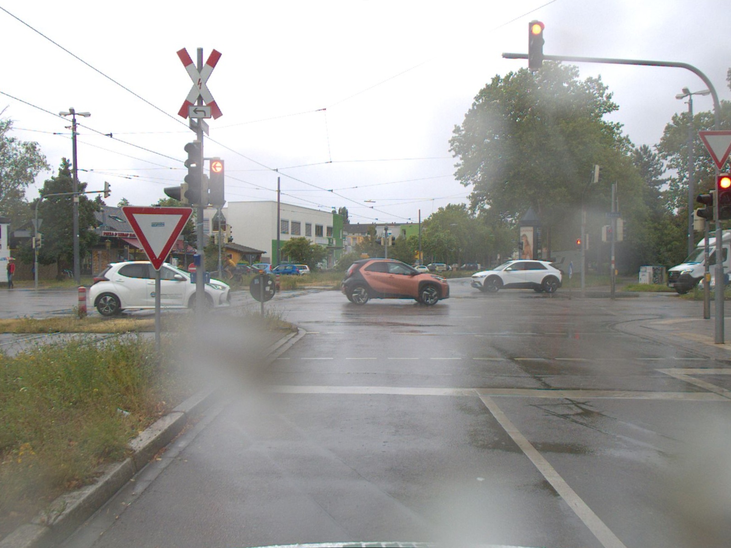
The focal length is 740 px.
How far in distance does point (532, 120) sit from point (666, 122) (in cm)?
4359

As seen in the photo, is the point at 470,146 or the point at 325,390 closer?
the point at 325,390

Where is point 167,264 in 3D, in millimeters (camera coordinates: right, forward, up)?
(-2369, 8839, 112)

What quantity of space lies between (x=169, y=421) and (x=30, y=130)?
3.87 m

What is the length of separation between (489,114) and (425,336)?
42028mm

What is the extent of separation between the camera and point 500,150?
54.8m

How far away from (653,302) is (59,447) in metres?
25.6

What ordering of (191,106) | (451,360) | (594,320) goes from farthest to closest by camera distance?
(594,320) > (191,106) > (451,360)

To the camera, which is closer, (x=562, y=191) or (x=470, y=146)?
(x=562, y=191)

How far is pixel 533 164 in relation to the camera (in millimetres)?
54002

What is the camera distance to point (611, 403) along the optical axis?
27.2 ft

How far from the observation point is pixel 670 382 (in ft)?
32.4

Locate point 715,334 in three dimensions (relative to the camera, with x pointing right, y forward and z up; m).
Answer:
(7.21, 15.24, -1.20)

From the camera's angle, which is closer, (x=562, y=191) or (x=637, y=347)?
(x=637, y=347)

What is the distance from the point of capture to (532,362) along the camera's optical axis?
38.1 feet

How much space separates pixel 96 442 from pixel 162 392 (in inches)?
123

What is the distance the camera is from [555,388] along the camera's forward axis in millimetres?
9319

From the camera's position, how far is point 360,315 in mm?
25239

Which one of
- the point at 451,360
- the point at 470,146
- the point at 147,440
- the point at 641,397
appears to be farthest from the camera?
the point at 470,146

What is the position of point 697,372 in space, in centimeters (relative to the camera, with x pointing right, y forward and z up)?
(483, 1077, -137)

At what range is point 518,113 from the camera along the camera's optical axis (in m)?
56.2

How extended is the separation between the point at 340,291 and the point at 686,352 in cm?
1323

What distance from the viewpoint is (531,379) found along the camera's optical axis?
976 cm
